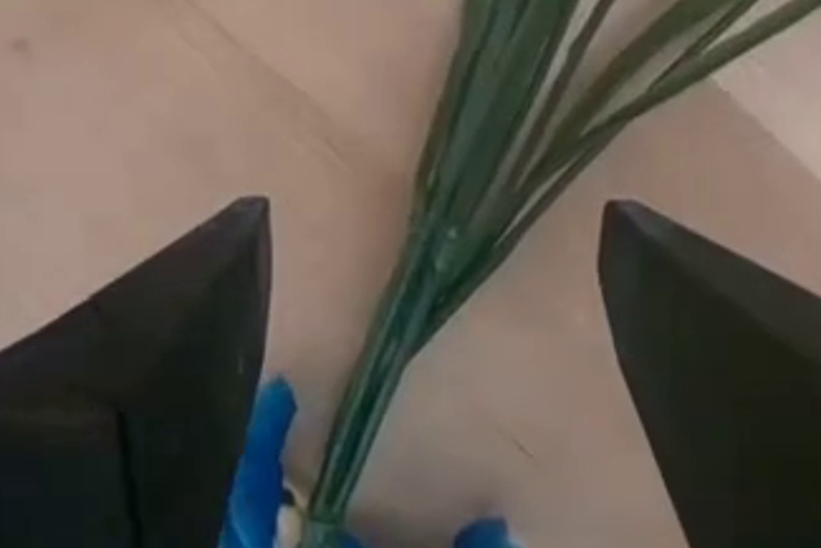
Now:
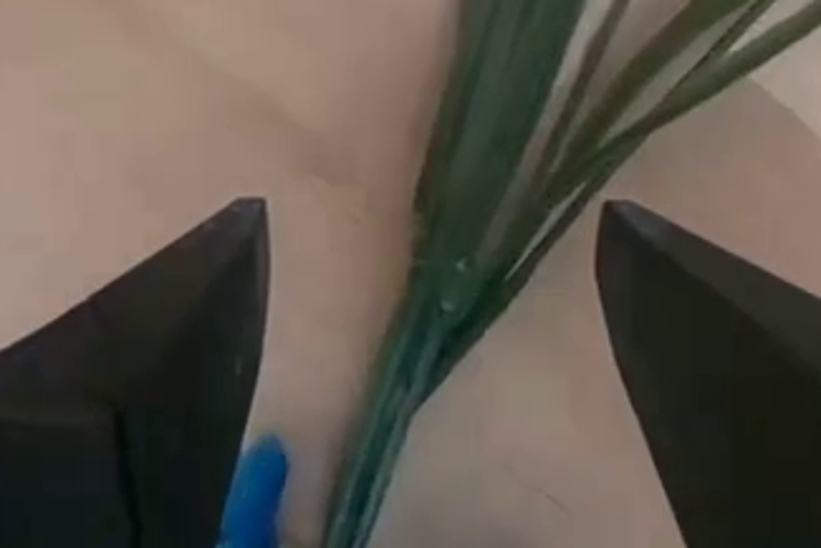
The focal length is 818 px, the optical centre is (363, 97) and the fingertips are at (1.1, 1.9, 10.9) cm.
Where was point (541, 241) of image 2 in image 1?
[528, 212]
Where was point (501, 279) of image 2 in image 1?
[490, 245]
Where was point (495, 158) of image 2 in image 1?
[488, 142]
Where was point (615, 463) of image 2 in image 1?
[592, 422]
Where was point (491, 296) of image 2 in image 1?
[481, 261]
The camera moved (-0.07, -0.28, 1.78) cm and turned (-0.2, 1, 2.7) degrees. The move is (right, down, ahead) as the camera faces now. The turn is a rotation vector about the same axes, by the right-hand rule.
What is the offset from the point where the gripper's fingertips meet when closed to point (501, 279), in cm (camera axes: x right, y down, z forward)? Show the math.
Same point in image 1: (490, 245)
Lens distortion: small
Corrected for the turn = (490, 245) rotated by (0.2, -1, -2.7) degrees = (482, 236)
Parallax in y = 236 - 279 = -43 px
Pixels from centre = 236 - 97 = 139 px
Depth = (focal length * move down - pixels from centre * move ahead) / parallax = (818 * (-0.28) - 139 * 1.78) / (-43) = (-229.04 - 247.42) / (-43) = -476.46 / (-43) = 11.1 cm
Right of the camera = (x - centre x) * depth / focal length = (501 - 363) * 11.1 / 818 = 1.9 cm
Down from the camera = (y - centre y) * depth / focal length = (279 - 97) * 11.1 / 818 = 2.5 cm
Offset = (right, down, depth) - fingertips = (1.9, 2.5, 11.1) - (1.1, 1.9, 10.9) = (0.8, 0.6, 0.2) cm
Between the fingers? yes
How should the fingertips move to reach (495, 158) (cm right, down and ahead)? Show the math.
Same point in image 1: (488, 142)
Lens distortion: small
Corrected for the turn = (488, 142) rotated by (0.2, -1, -2.7) degrees = (475, 133)
Parallax in y = 133 - 158 = -25 px
Pixels from centre = 133 - 97 = 36 px
Depth = (focal length * move down - pixels from centre * move ahead) / parallax = (818 * (-0.28) - 36 * 1.78) / (-25) = (-229.04 - 64.08) / (-25) = -293.12 / (-25) = 11.7 cm
Right of the camera = (x - centre x) * depth / focal length = (495 - 363) * 11.7 / 818 = 1.9 cm
Down from the camera = (y - centre y) * depth / focal length = (158 - 97) * 11.7 / 818 = 0.9 cm
Offset = (right, down, depth) - fingertips = (1.9, 0.9, 11.7) - (1.1, 1.9, 10.9) = (0.8, -1.0, 0.8) cm
Between the fingers? maybe
